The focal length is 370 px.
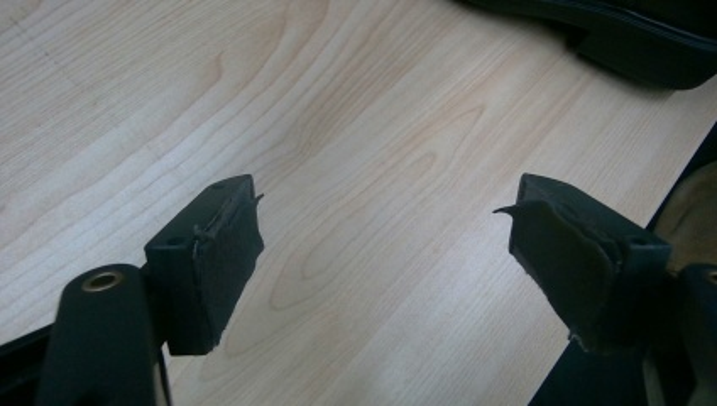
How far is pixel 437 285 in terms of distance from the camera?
202 mm

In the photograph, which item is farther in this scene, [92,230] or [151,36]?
[151,36]

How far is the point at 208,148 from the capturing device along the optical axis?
20.3cm

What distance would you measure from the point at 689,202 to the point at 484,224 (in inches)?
8.33

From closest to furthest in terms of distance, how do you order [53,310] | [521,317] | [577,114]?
[53,310] → [521,317] → [577,114]

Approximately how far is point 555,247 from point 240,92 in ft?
0.619

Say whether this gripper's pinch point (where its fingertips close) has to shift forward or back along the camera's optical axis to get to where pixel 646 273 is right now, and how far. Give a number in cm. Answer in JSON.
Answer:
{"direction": "back", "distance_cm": 4.4}

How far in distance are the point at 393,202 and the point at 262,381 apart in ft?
0.375

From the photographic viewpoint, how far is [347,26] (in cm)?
23.6

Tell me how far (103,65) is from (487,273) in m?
0.248

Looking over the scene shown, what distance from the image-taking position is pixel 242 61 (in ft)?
0.720

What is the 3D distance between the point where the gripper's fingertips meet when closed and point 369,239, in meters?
0.093

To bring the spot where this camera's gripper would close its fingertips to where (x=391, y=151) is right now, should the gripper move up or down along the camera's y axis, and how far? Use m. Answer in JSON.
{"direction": "up", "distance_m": 0.033}

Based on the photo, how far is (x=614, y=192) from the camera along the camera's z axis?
235 millimetres

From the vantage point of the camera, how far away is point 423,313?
19.7cm

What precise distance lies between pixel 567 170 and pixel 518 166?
0.112ft

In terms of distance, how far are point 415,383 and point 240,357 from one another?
8.9cm

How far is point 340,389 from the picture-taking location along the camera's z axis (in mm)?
182

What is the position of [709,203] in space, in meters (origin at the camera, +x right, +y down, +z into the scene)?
(0.272, 0.000, 0.283)

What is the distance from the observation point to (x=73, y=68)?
204 millimetres

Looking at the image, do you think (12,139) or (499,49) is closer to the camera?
(12,139)

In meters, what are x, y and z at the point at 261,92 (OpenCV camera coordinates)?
(-0.057, -0.066, 0.216)

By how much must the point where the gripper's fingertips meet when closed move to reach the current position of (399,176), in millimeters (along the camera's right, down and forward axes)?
(14, -17, 103)

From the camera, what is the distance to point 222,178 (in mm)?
200

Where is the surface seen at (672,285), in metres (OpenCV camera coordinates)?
(0.058, 0.015, 0.068)

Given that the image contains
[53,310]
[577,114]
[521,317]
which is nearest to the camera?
[53,310]

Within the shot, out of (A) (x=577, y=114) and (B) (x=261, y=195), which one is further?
(A) (x=577, y=114)
